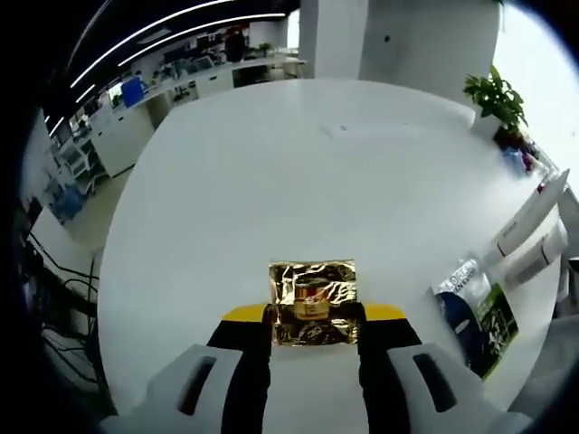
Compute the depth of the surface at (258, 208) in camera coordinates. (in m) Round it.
0.22m
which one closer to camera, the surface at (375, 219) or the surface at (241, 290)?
the surface at (241, 290)
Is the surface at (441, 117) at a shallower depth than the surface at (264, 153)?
no
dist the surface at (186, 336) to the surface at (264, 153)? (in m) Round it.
0.28m
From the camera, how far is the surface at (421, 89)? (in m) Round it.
1.81m
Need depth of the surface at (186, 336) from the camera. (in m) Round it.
0.13m
